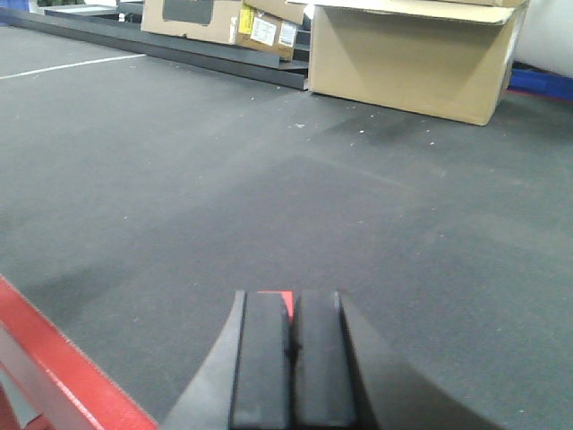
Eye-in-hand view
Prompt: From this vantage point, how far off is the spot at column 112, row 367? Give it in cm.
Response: 39.5 centimeters

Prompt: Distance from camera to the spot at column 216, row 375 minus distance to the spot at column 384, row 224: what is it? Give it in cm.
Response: -52.4 centimeters

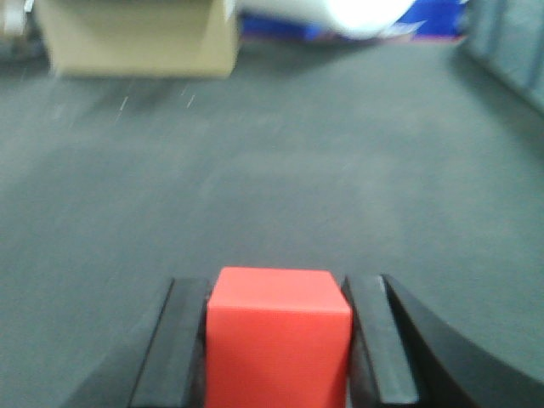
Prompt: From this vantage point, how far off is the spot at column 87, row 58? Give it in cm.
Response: 103.7 centimeters

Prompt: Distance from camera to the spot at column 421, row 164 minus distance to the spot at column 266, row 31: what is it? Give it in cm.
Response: -65.0 centimeters

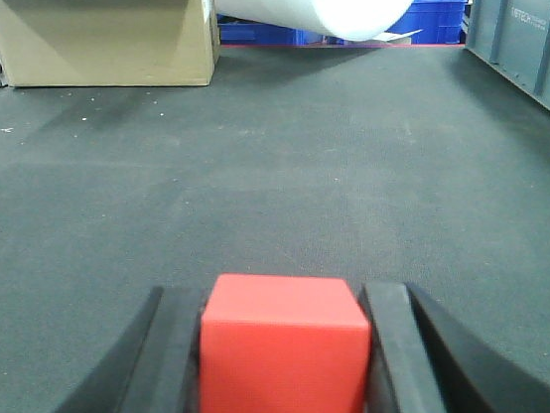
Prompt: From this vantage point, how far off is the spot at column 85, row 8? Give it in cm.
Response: 99.2 centimeters

